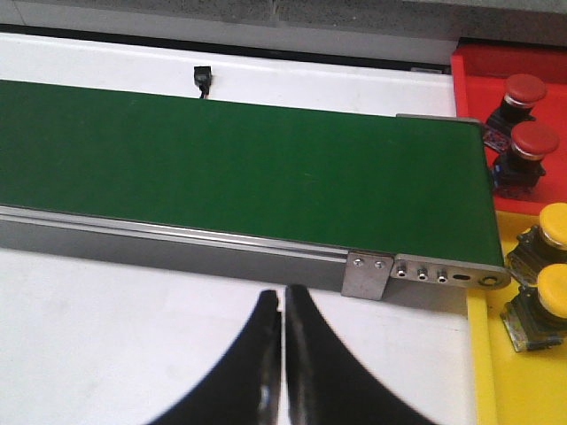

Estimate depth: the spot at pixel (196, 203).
0.345 metres
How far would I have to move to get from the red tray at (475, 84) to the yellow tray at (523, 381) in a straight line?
0.349 metres
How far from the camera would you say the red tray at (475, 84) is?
0.532 metres
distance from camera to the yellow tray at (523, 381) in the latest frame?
0.323 metres
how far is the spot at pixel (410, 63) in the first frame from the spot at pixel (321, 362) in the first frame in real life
0.540 metres
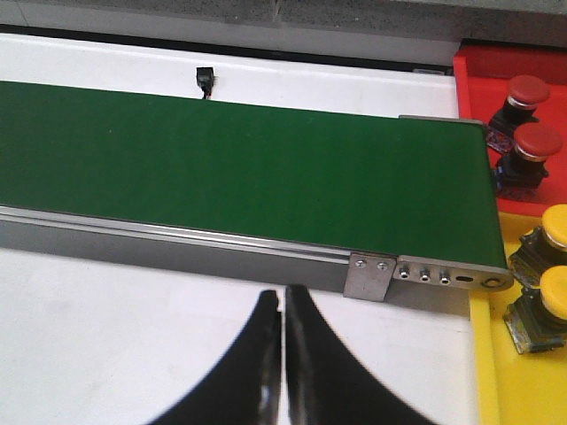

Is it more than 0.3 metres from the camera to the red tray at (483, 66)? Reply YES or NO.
YES
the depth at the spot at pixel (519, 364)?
0.332 metres
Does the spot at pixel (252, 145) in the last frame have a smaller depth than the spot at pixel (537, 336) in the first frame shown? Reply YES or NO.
NO
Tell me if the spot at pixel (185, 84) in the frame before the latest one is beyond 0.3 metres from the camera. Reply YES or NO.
YES
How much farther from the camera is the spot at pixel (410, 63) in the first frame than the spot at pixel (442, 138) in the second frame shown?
0.168 metres
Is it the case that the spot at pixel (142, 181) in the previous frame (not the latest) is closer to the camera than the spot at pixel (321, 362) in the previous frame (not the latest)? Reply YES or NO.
NO
